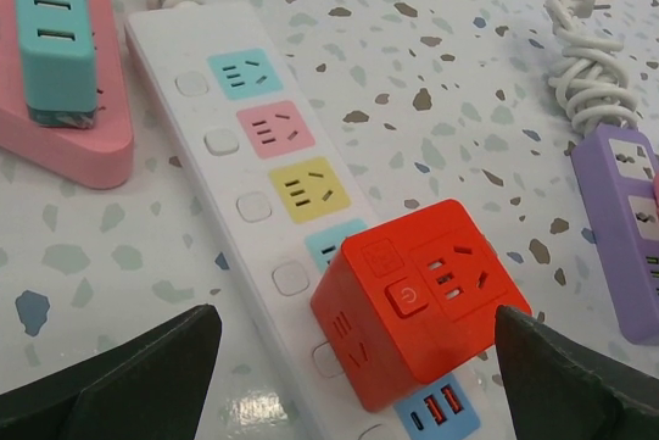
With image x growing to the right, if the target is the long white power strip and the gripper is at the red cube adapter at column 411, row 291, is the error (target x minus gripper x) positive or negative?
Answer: negative
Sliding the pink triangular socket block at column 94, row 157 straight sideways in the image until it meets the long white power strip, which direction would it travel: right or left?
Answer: right
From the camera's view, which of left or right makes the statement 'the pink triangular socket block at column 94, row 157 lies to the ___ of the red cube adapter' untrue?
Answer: right
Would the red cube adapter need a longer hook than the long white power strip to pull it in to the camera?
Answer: no
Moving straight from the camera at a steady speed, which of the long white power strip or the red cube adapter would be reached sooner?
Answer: the red cube adapter
